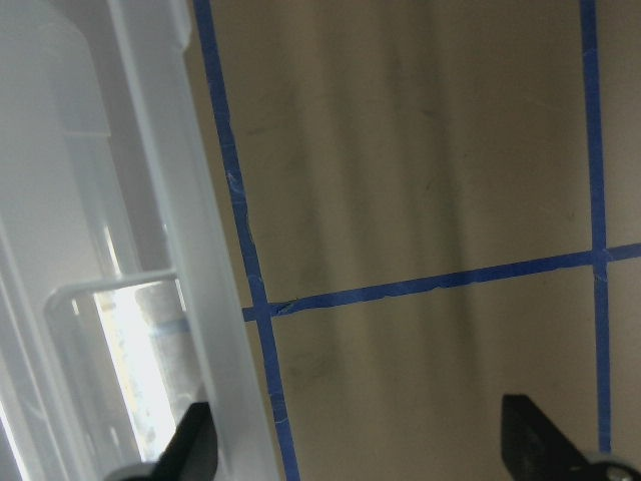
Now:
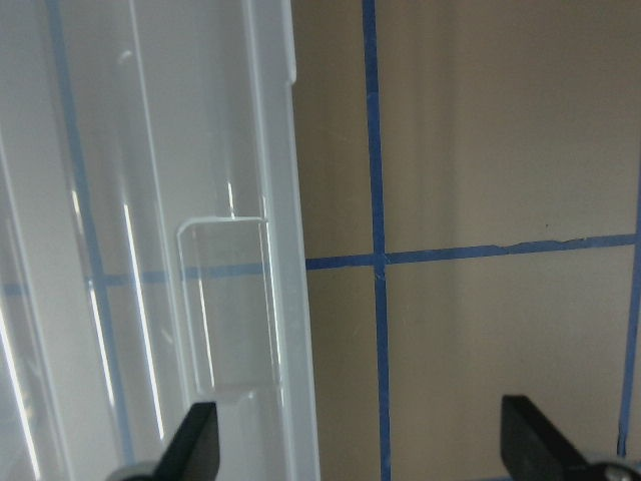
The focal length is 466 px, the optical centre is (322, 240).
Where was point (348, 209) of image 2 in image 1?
[561, 197]
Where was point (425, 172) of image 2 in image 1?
out of view
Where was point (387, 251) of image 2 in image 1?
[609, 245]
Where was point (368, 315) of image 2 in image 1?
[586, 326]
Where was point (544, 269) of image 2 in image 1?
out of view
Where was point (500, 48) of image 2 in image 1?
out of view
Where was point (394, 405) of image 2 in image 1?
[617, 433]
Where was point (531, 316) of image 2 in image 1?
out of view
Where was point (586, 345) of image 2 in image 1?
out of view
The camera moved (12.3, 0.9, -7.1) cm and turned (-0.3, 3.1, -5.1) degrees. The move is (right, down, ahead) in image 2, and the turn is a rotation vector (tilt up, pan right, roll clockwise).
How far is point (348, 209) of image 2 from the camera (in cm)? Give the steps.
Same point in image 1: (561, 197)
Lens distortion: small
Without the rotation = (561, 197) rotated by (0.3, -3.1, 5.1) degrees = (533, 215)
Parallax in x = 533 - 348 = 185 px
Pixels from centre = 533 - 322 = 211 px
Depth = (focal length * move right - pixels from centre * move ahead) / parallax = (466 * 12.3 - 211 * (-7.1)) / 185 = (5731.8 - (-1498.1)) / 185 = 7229.9 / 185 = 39.1 cm
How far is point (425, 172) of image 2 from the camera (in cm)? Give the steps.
Same point in image 1: out of view, so can't triangulate
Depth by eye: about 38.9 cm
